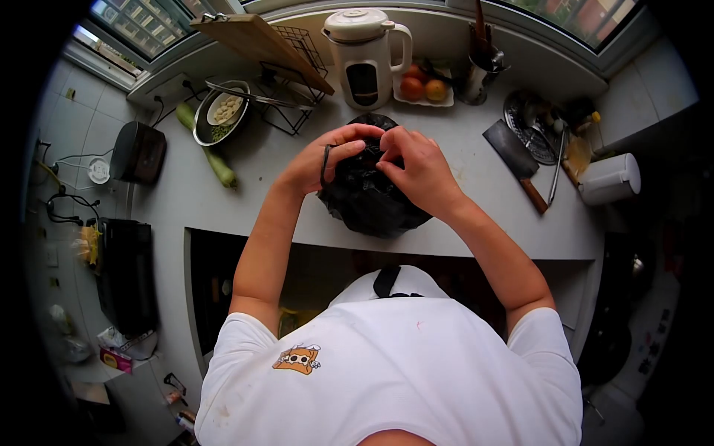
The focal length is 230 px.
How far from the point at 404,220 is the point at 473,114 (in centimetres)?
50.5

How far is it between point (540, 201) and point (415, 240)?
40.6cm

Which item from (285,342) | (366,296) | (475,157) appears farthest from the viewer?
(475,157)

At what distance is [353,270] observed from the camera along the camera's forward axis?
1.318m

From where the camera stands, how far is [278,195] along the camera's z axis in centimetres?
30.5

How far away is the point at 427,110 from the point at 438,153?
42.1cm

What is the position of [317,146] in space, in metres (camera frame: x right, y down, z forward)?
(-0.072, -0.100, 0.289)

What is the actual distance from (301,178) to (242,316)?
0.211 meters

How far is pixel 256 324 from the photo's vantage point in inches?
10.08

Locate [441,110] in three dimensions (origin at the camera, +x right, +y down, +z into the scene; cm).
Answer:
(21.3, -33.5, 61.3)

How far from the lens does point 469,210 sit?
264mm

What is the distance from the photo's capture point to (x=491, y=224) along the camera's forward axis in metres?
0.273

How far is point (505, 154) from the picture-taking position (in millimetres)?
572

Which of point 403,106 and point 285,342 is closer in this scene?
point 285,342

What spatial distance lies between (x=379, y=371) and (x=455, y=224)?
0.192 meters

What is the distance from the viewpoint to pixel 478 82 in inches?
19.89

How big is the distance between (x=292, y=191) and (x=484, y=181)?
0.519 meters

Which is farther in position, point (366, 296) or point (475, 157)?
point (475, 157)

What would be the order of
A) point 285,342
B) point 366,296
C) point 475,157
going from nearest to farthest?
point 285,342, point 366,296, point 475,157

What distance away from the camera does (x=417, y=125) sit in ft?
2.027

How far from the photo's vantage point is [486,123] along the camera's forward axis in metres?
0.587

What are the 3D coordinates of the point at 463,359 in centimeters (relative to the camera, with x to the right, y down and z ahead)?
(9.9, 14.8, 19.8)
